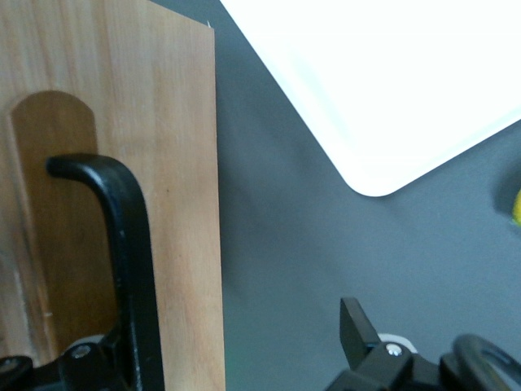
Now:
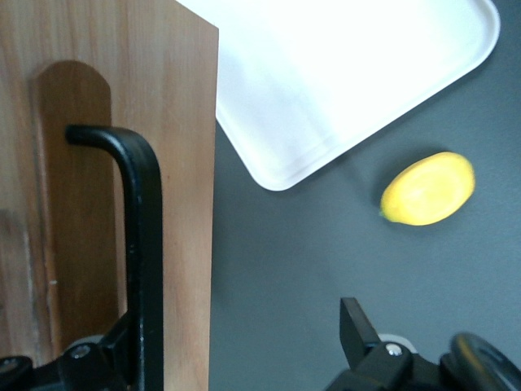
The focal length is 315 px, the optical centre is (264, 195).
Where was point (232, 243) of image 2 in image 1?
[316, 252]
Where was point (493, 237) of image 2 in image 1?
out of view
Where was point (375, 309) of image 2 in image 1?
[492, 325]
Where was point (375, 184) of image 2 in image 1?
[498, 185]
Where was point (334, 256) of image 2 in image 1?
[441, 265]
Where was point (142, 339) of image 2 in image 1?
on the gripper
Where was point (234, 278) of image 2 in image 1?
[319, 288]
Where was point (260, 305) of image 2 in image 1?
hidden
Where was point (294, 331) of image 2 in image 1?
hidden
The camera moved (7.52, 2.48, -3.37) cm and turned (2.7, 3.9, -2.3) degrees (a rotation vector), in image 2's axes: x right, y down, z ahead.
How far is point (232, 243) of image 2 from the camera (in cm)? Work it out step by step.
In image 1: (316, 252)
Lens distortion: small
With the camera's turn undone = (316, 252) rotated by (-2.7, -3.9, 2.3) degrees = (292, 269)
Shift in x = 292 - 232 = 60 px
Pixels from centre = 292 - 264 = 28 px
Depth = (focal length * move right - pixels from centre * move ahead) / shift = (315 * 7.52 - 28 * (-3.37)) / 60 = (2368.8 - (-94.36)) / 60 = 2463.16 / 60 = 41.1 cm
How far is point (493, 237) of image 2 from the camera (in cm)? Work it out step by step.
In image 1: out of view, so can't triangulate
Depth ~ 29.7 cm
